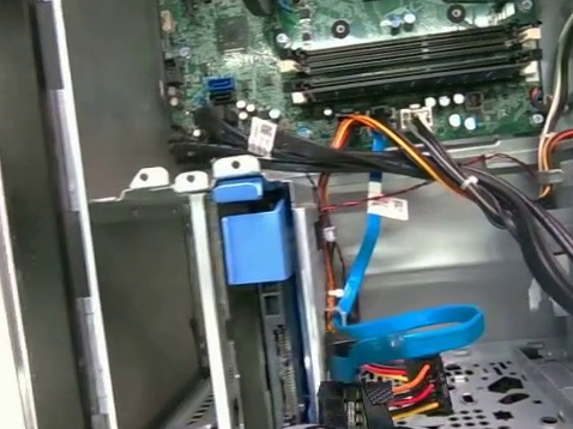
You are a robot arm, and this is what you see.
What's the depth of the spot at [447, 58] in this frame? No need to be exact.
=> Depth: 29 cm.
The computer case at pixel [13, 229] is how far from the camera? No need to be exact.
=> The camera is 18 cm from the computer case at pixel [13, 229].
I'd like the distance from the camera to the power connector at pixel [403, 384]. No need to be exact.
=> Approximately 17 cm.
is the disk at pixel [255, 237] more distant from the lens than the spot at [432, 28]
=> Nope.
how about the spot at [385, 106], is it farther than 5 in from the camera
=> Yep.
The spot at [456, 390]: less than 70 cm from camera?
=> Yep.
